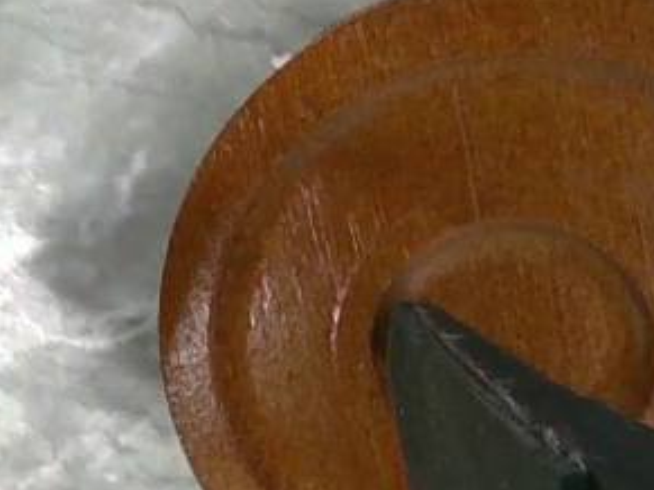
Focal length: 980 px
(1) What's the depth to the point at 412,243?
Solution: 150mm
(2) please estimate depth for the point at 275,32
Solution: 152mm
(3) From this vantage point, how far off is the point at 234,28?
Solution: 153mm
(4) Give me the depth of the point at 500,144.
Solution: 145mm
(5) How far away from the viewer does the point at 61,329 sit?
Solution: 169mm
